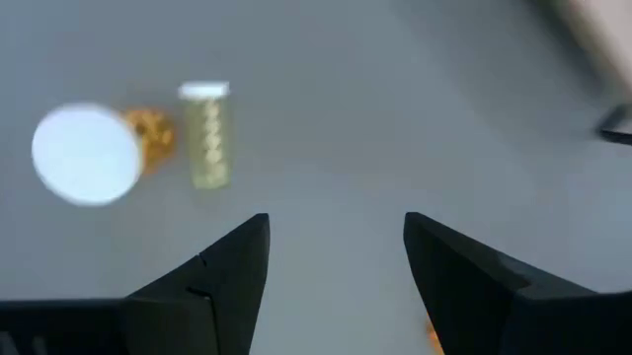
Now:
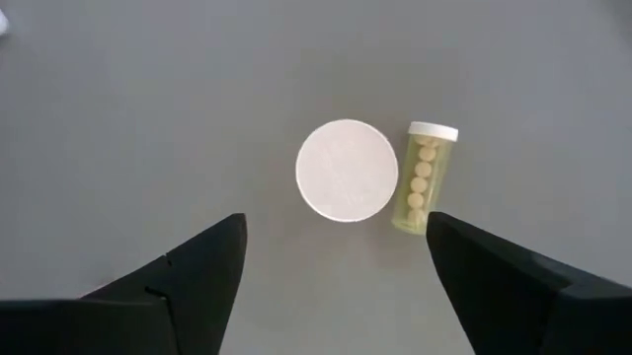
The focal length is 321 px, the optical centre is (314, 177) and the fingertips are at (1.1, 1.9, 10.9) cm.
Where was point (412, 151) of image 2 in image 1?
[194, 113]
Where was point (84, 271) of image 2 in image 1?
out of view
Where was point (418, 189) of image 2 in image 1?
[212, 146]
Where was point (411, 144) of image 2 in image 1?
[189, 107]
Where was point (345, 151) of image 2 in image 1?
[80, 136]
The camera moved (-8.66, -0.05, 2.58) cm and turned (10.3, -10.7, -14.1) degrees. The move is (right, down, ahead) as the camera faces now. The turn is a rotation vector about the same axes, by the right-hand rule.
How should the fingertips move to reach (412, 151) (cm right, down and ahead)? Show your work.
Match in image 1: (194, 113)
Lens distortion: small
Corrected for the turn = (194, 113) rotated by (-10.3, 10.7, 14.1) degrees = (271, 154)
Parallax in x = 271 - 412 = -141 px
Pixels from centre = 271 - 314 = -43 px
Depth = (focal length * move right - pixels from centre * move ahead) / parallax = (321 * (-8.66) - (-43) * 2.58) / (-141) = (-2779.86 - (-110.94)) / (-141) = -2668.92 / (-141) = 18.9 cm
Right of the camera = (x - centre x) * depth / focal length = (412 - 314) * 18.9 / 321 = 5.8 cm
Down from the camera = (y - centre y) * depth / focal length = (151 - 177) * 18.9 / 321 = -1.5 cm
Offset = (right, down, depth) - fingertips = (5.8, -1.5, 18.9) - (1.1, 1.9, 10.9) = (4.7, -3.4, 8.0) cm
Between the fingers? no
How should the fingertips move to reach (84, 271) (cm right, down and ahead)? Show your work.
Match in image 1: out of view, so can't triangulate
Depth by eye ≈ 23.3 cm
Right of the camera ≈ -16.9 cm
Down from the camera ≈ 7.0 cm
Offset = (right, down, depth) - fingertips = (-16.9, 7.0, 23.3) - (1.1, 1.9, 10.9) = (-18.0, 5.1, 12.4) cm
Between the fingers? no
